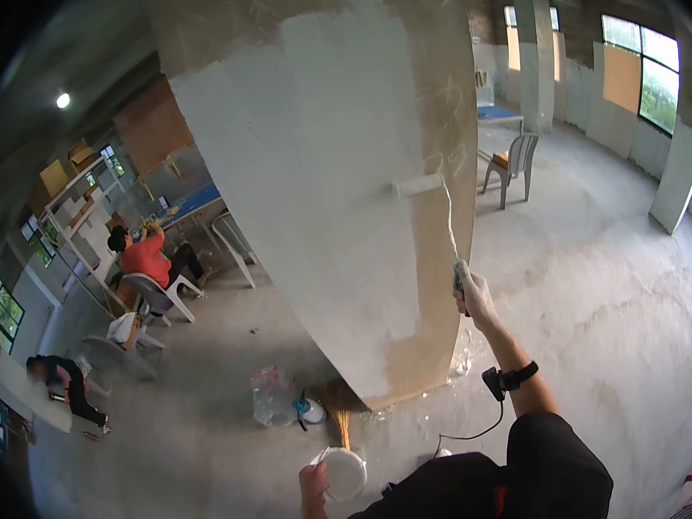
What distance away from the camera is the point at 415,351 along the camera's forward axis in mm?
989

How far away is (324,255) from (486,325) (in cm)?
34.7

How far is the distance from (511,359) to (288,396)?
4.765 ft

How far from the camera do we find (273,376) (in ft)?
5.210

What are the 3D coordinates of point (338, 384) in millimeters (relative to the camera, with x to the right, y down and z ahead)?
(-58, 834, 1642)

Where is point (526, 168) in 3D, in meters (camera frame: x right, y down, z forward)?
(1.850, -0.986, 2.184)

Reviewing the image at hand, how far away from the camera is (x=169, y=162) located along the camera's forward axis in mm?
2391

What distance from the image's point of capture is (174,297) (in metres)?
2.184

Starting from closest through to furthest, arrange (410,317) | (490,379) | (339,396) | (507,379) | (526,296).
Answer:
(507,379) < (490,379) < (410,317) < (339,396) < (526,296)

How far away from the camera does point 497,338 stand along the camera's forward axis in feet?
1.319

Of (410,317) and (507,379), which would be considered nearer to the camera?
(507,379)

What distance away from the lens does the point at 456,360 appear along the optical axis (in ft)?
4.891

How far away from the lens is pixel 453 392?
4.568 ft

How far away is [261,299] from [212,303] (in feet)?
1.963

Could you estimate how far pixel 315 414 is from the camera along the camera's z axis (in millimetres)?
1331

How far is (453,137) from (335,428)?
5.216 ft

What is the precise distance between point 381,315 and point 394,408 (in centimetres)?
102.0

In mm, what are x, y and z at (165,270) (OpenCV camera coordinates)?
(-1710, 72, 2082)

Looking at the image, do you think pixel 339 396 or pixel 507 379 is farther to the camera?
pixel 339 396

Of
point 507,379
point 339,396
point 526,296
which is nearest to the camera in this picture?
point 507,379

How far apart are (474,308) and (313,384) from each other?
57.67 inches

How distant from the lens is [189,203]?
2.415 m
